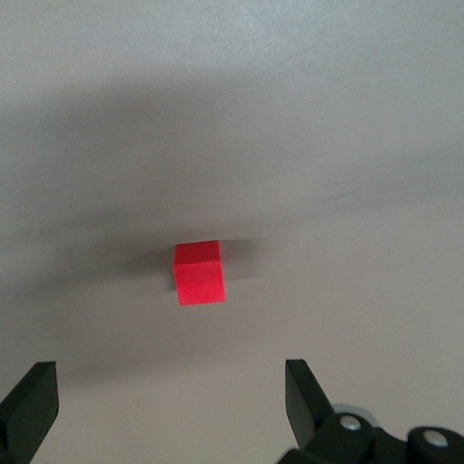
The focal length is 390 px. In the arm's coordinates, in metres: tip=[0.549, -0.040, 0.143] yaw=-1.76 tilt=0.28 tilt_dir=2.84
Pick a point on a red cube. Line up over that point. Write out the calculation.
Red cube: at (198, 271)
Where the gripper would land: (187, 227)
Offset right in the image ≈ 0.009 m
Offset up in the image ≈ -0.021 m
Image right, in the arm's axes = (cos(yaw), sin(yaw)) = (cos(-1.76), sin(-1.76)) = (-0.188, -0.982)
Image up, in the arm's axes = (-sin(yaw), cos(yaw)) = (0.982, -0.188)
Move = offset right * image right + offset up * image up = 0.009 * (-0.188, -0.982) + (-0.021) * (0.982, -0.188) = (-0.022, -0.005) m
Target = tip + move = (0.549, -0.040) + (-0.022, -0.005) = (0.527, -0.045) m
Distance to move = sqrt((-0.022)^2 + (-0.005)^2) = 0.023 m
Lined up before the move (within 0.02 m)? 0.023 >= 0.02, so no
